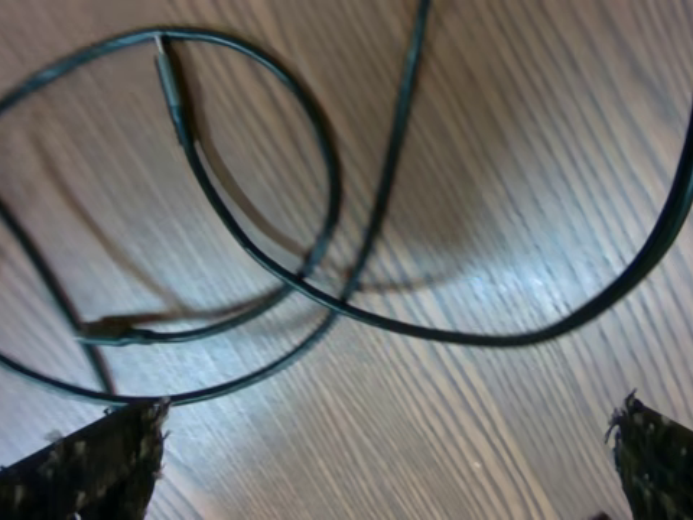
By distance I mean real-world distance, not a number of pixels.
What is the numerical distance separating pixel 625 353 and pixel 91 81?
0.271 meters

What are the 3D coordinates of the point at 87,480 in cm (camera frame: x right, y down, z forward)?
(-4.0, 3.5, 7.7)

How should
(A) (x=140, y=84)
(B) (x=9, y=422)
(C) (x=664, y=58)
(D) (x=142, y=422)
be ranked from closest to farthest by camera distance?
(D) (x=142, y=422)
(C) (x=664, y=58)
(A) (x=140, y=84)
(B) (x=9, y=422)

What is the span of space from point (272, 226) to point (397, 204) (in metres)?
0.058

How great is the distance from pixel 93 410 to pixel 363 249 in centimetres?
17.2

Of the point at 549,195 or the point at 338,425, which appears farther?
the point at 338,425

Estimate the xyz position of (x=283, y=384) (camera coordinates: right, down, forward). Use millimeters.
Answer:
(-31, 63, 240)

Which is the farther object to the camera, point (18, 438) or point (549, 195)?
point (18, 438)

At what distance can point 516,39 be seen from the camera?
18.2 centimetres

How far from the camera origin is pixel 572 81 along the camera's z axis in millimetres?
183

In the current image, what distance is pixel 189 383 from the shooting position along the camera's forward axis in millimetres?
248

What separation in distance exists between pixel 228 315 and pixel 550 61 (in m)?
0.183

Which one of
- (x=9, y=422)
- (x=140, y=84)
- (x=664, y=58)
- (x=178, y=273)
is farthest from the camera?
(x=9, y=422)

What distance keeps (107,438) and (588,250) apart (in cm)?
19.1

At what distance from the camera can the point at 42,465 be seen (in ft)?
0.228

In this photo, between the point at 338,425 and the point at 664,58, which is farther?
the point at 338,425

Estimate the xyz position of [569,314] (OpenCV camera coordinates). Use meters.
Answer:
(0.103, 0.025, 0.208)

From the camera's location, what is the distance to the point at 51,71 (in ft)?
0.710

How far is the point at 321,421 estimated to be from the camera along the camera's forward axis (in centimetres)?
24.2

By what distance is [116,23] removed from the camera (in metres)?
0.207

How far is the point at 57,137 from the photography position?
0.735 ft

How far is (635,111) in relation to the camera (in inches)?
7.15
